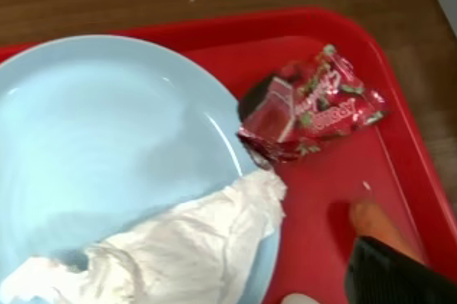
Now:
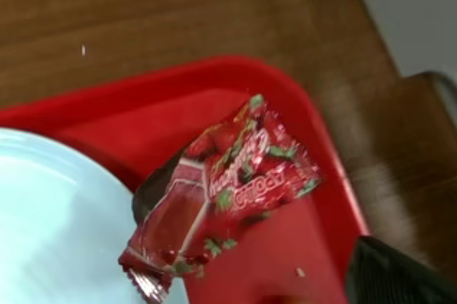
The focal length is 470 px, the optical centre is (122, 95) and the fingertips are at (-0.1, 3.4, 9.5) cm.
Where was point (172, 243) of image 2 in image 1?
[270, 137]
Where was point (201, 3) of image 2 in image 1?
out of view
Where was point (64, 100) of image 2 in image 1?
[178, 26]
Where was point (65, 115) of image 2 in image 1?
[180, 40]
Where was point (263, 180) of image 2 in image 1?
[337, 110]
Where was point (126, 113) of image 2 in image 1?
[225, 46]
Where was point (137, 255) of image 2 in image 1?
[247, 135]
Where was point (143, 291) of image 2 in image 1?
[254, 160]
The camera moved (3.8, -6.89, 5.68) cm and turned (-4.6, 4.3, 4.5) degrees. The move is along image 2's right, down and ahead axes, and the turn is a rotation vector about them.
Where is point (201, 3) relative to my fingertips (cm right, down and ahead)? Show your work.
Same point in image 1: out of view, so can't triangulate
Depth ≈ 27.4 cm
Right of the camera = (x - centre x) · depth / focal length = (201 - 122) · 27.4 / 470 = 4.6 cm
Down from the camera = (y - centre y) · depth / focal length = (3 - 95) · 27.4 / 470 = -5.4 cm
From the fingertips = (right, down, depth) - fingertips = (4.6, -5.4, 27.4) - (-0.1, 3.4, 9.5) = (4.7, -8.8, 17.9) cm
Would the fingertips close on that exact spot? no
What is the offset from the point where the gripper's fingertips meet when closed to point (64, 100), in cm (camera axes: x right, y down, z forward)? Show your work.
Same point in image 1: (178, 26)
Lens distortion: small
Without the rotation = (178, 26) rotated by (4.6, -4.3, -4.5) degrees = (136, -15)
Parallax in y = -15 - 100 = -115 px
Pixels from centre = -15 - 95 = -110 px
Depth = (focal length · move down - pixels from centre · move ahead) / parallax = (470 · (-6.89) - (-110) · 5.68) / (-115) = (-3238.3 - (-624.8)) / (-115) = -2613.5 / (-115) = 22.7 cm
Right of the camera = (x - centre x) · depth / focal length = (64 - 122) · 22.7 / 470 = -2.8 cm
Down from the camera = (y - centre y) · depth / focal length = (100 - 95) · 22.7 / 470 = 0.2 cm
From the fingertips = (right, down, depth) - fingertips = (-2.8, 0.2, 22.7) - (-0.1, 3.4, 9.5) = (-2.7, -3.2, 13.2) cm
Would the fingertips close on that exact spot? no
